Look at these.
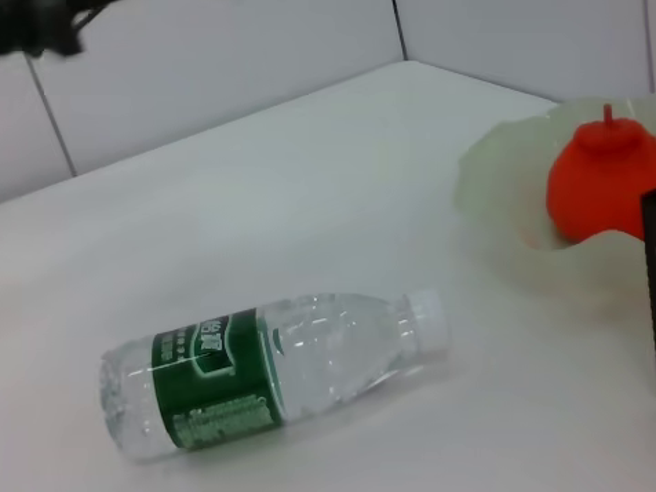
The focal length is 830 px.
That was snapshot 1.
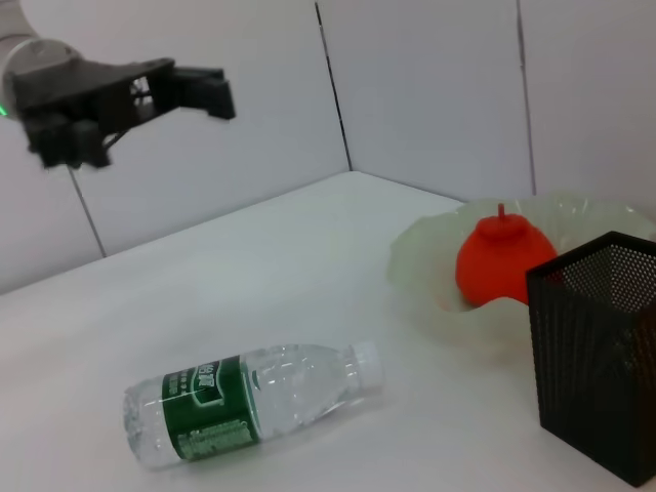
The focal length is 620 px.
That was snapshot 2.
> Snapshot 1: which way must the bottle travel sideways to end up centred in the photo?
Right.
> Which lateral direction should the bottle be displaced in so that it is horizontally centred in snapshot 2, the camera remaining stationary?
Right.
